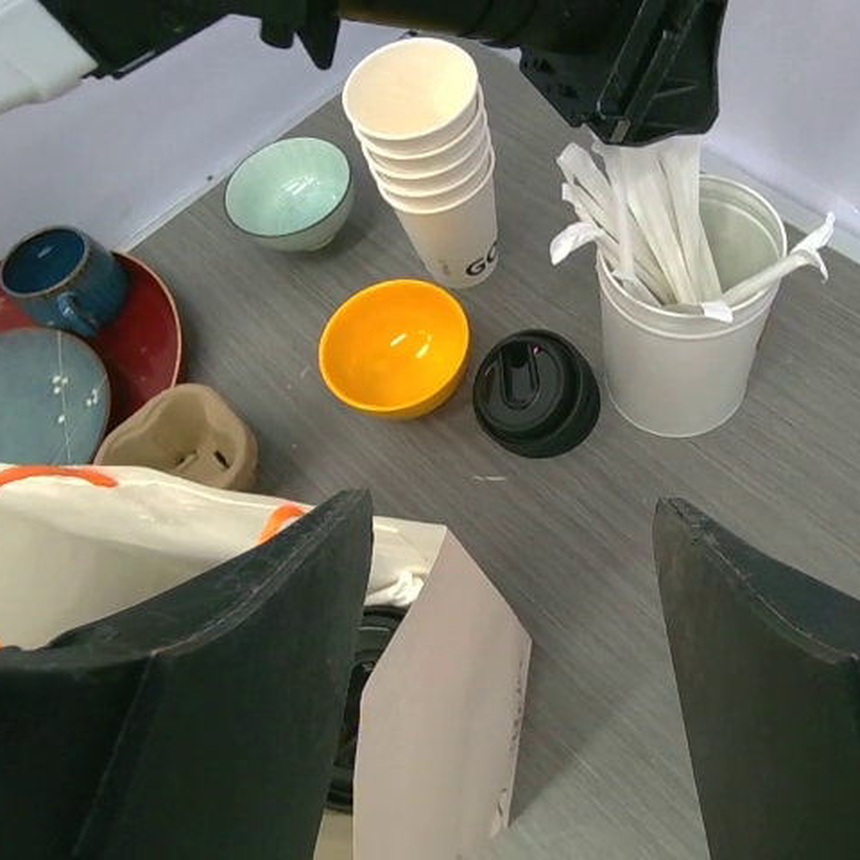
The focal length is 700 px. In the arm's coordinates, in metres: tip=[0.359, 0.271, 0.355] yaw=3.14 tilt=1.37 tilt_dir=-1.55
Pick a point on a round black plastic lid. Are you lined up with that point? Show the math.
Round black plastic lid: at (538, 389)
Spot straight below the gripper: (573, 705)
Offset right in the image ≈ -0.016 m
Offset up in the image ≈ 0.201 m
Image right, in the arm's axes = (cos(yaw), sin(yaw)) = (cos(3.14), sin(3.14)) = (-1.000, 0.002)
Image up, in the arm's axes = (-sin(yaw), cos(yaw)) = (-0.002, -1.000)
Move = offset right × image right + offset up × image up = -0.016 × (-1.000, 0.002) + 0.201 × (-0.002, -1.000) = (0.016, -0.201) m
Goal = tip + move = (0.359, 0.271) + (0.016, -0.201) = (0.375, 0.070) m
Distance to move = √(0.016² + (-0.201)²) = 0.202 m
Lined up (within 0.02 m)? 0.202 ≥ 0.02, so no
